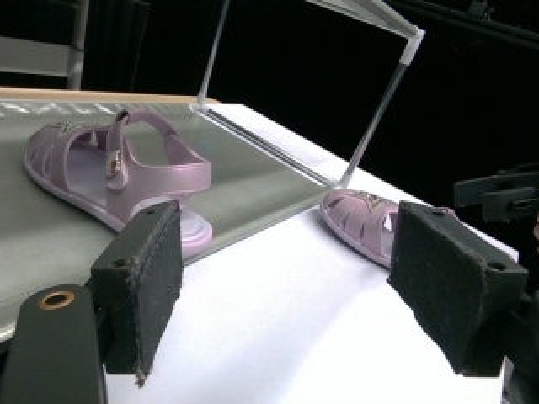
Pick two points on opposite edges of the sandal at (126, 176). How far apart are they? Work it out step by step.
Actual size ≈ 8.3 cm
Endpoints: (103, 219), (161, 116)
Apparent size = √((161 − 103)² + (219 − 116)²) = 118 px
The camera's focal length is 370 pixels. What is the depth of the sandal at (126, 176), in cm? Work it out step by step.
Depth = focal length × actual size ÷ apparent size = 370 × 8.3 ÷ 118 = 26.0 cm
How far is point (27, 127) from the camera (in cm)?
33.7
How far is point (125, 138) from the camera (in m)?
0.229
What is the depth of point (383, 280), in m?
0.314
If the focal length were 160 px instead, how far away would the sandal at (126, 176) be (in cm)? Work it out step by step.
Depth = focal length × actual size ÷ apparent size = 160 × 8.3 ÷ 118 = 11.3 cm
